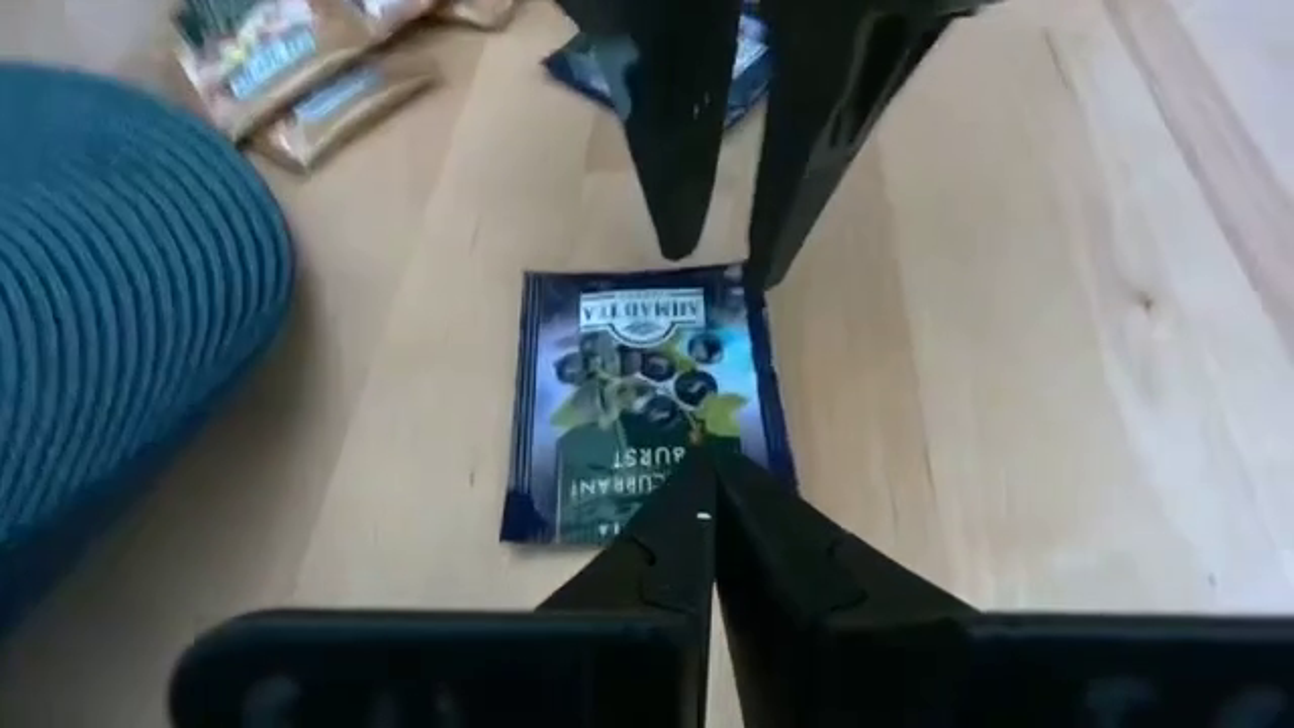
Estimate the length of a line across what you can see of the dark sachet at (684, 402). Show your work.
Real size ≈ 6.6 cm
Edge pixels: (517, 410), (780, 399)
Apparent size = sqrt((780 - 517)^2 + (410 - 399)^2) = 263 px
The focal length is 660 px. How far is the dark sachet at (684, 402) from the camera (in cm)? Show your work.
Distance = focal length * real size / apparent size = 660 * 6.6 / 263 = 16.6 cm
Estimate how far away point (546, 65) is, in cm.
23.8
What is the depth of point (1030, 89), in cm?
22.3
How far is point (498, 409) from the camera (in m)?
0.17
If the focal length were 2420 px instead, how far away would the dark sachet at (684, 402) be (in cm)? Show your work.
Distance = focal length * real size / apparent size = 2420 * 6.6 / 263 = 60.7 cm
